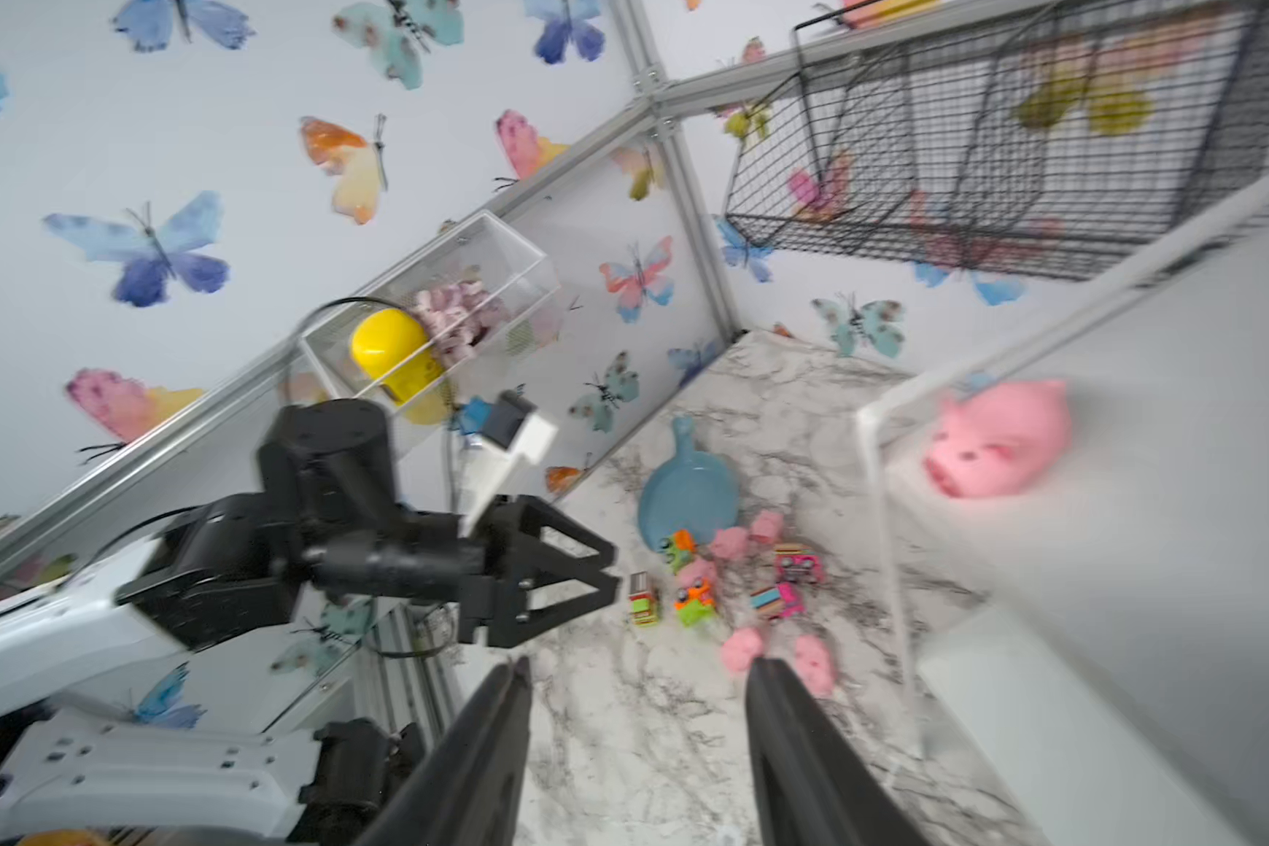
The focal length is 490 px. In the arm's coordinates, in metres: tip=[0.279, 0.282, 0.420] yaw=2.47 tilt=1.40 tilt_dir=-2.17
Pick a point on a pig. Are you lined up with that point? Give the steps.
Pig: pixel (1003, 434)
Spot straight below the gripper: below the picture
Gap right in the picture ≈ 0.113 m
Gap up in the picture ≈ 0.082 m
Picture right, in the arm's axes = (cos(yaw), sin(yaw)) = (cos(2.47), sin(2.47)) = (-0.783, 0.622)
Picture up, in the arm's axes = (-sin(yaw), cos(yaw)) = (-0.622, -0.783)
Move = gap right * picture right + gap up * picture up = 0.113 * (-0.783, 0.622) + 0.082 * (-0.622, -0.783) = (-0.139, 0.006) m
New position = tip + move = (0.279, 0.282) + (-0.139, 0.006) = (0.140, 0.288) m
Distance to move = sqrt((-0.139)^2 + 0.006^2) = 0.139 m
Lined up (within 0.02 m)? 0.139 >= 0.02, so no
